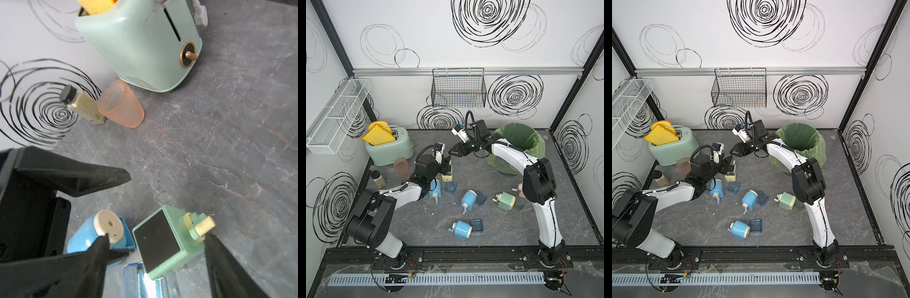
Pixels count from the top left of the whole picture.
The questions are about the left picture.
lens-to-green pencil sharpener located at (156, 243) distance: 177 mm.
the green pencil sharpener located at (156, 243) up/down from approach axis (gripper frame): Down by 76 mm.
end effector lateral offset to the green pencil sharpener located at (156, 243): Left by 2 mm.
